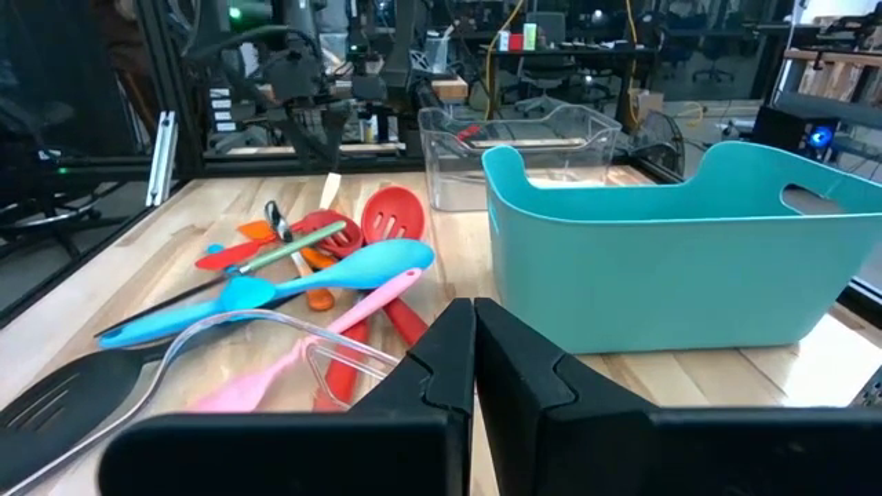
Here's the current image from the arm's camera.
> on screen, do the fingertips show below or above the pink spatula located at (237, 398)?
Above
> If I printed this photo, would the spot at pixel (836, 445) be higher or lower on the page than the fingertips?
Lower
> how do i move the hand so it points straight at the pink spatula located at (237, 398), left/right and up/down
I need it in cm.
left: 14.2, down: 14.0
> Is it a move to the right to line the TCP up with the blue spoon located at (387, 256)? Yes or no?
No
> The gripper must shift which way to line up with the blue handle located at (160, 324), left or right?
left
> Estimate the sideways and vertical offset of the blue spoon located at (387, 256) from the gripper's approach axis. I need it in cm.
left: 5.5, down: 9.2
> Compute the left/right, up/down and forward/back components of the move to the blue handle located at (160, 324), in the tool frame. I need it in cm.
left: 22.0, down: 11.7, forward: 19.8
